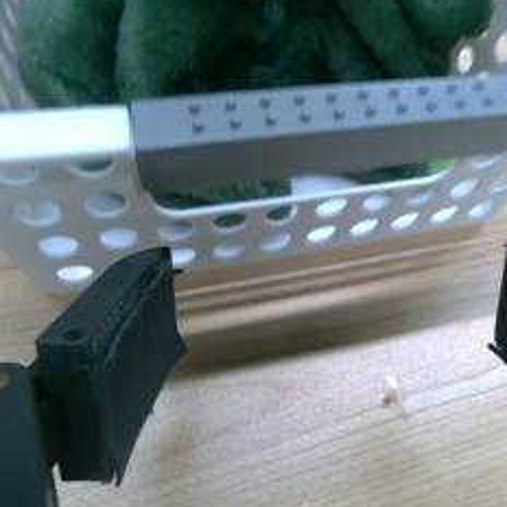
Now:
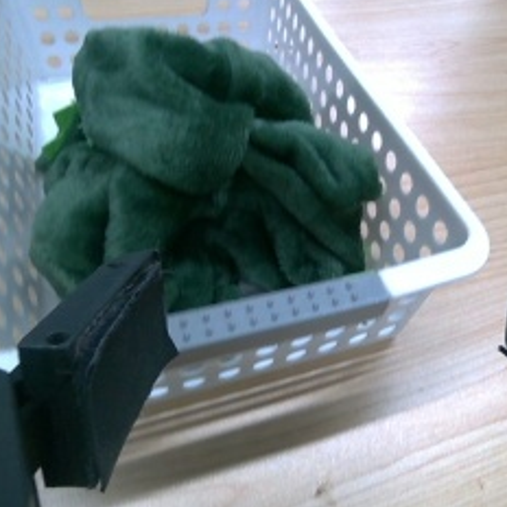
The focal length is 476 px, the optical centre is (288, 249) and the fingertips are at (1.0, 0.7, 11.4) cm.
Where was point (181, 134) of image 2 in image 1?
out of view
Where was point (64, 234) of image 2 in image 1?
[62, 30]
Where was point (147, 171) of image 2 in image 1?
out of view
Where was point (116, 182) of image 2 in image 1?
out of view
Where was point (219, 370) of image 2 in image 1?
[264, 233]
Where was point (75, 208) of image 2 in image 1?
out of view
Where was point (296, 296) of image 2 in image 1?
[402, 89]
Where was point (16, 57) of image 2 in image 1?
out of view
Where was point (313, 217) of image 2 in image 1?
[396, 49]
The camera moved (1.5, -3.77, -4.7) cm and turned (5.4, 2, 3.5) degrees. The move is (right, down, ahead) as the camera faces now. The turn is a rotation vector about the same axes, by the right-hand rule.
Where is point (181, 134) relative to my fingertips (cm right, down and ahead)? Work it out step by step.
Match in image 1: out of view, so can't triangulate
Depth ≈ 16.5 cm
Right of the camera = (x − centre x) × depth ÷ focal length = (181 − 288) × 16.5 ÷ 476 = -3.7 cm
Down from the camera = (y − centre y) × depth ÷ focal length = (134 − 249) × 16.5 ÷ 476 = -4.0 cm
From the fingertips = (right, down, depth) − fingertips = (-3.7, -4.0, 16.5) − (1.0, 0.7, 11.4) = (-4.7, -4.7, 5.1) cm
Is that point where the fingertips would close? no
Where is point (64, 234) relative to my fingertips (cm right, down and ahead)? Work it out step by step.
Match in image 1: (62, 30)
Lens distortion: small
Corrected for the turn = (62, 30) rotated by (-5.4, -2, -3.5) degrees = (39, 93)
Disparity in y = 93 − 234 = -141 px
Pixels from centre = 93 − 249 = -156 px
Depth = (focal length × move down − pixels from centre × move ahead) ÷ disparity = (476 × (-3.77) − (-156) × (-4.7)) ÷ (-141) = (-1794.52 − 733.2) ÷ (-141) = -2527.72 ÷ (-141) = 17.9 cm
Right of the camera = (x − centre x) × depth ÷ focal length = (64 − 288) × 17.9 ÷ 476 = -8.4 cm
Down from the camera = (y − centre y) × depth ÷ focal length = (234 − 249) × 17.9 ÷ 476 = -0.6 cm
From the fingertips = (right, down, depth) − fingertips = (-8.4, -0.6, 17.9) − (1.0, 0.7, 11.4) = (-9.4, -1.3, 6.5) cm
Is that point where the fingertips would close? no
